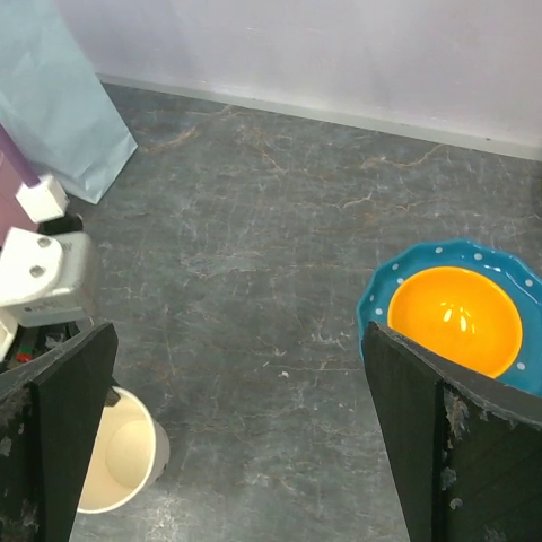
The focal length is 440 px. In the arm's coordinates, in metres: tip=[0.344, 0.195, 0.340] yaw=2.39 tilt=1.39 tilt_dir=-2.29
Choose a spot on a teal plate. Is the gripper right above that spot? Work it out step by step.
Teal plate: pixel (538, 372)
Going straight down, the gripper lands at: (303, 456)
Gap right in the picture ≈ 0.226 m
Gap up in the picture ≈ 0.064 m
Picture right, in the arm's axes = (cos(yaw), sin(yaw)) = (cos(2.39), sin(2.39)) = (-0.731, 0.683)
Picture up, in the arm's axes = (-sin(yaw), cos(yaw)) = (-0.683, -0.731)
Move = gap right * picture right + gap up * picture up = 0.226 * (-0.731, 0.683) + 0.064 * (-0.683, -0.731) = (-0.209, 0.108) m
New position = tip + move = (0.344, 0.195) + (-0.209, 0.108) = (0.135, 0.303) m
Length of the move = sqrt((-0.209)^2 + 0.108^2) = 0.235 m
Lined up (within 0.02 m)? 0.235 >= 0.02, so no
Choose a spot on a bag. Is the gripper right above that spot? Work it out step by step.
Bag: pixel (14, 47)
Going straight down, the gripper lands at: (303, 456)
Gap right in the picture ≈ -0.248 m
Gap up in the picture ≈ 0.361 m
Picture right, in the arm's axes = (cos(yaw), sin(yaw)) = (cos(2.39), sin(2.39)) = (-0.731, 0.683)
Picture up, in the arm's axes = (-sin(yaw), cos(yaw)) = (-0.683, -0.731)
Move = gap right * picture right + gap up * picture up = -0.248 * (-0.731, 0.683) + 0.361 * (-0.683, -0.731) = (-0.065, -0.433) m
New position = tip + move = (0.344, 0.195) + (-0.065, -0.433) = (0.279, -0.238) m
Length of the move = sqrt((-0.065)^2 + (-0.433)^2) = 0.438 m
Lined up (within 0.02 m)? 0.438 >= 0.02, so no
